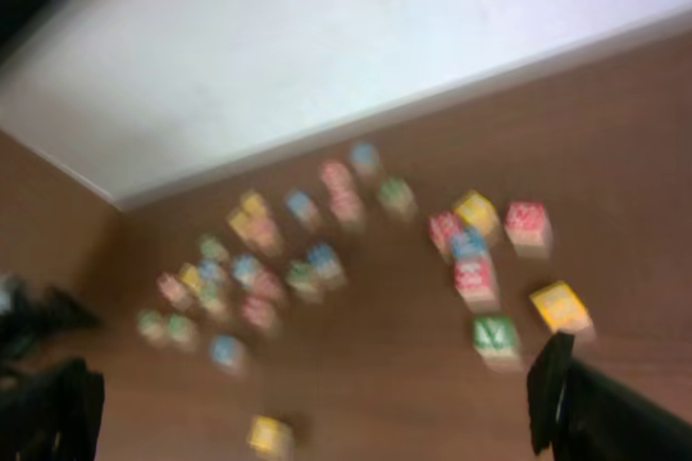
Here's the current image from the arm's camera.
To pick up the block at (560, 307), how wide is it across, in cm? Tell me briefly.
The physical width of the block at (560, 307) comes out to 3 centimetres.
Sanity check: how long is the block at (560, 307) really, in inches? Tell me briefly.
In the real world, the longest dimension of the block at (560, 307) is about 2 inches.
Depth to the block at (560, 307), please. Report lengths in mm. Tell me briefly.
The estimated depth of the block at (560, 307) from the camera is 355 millimetres.
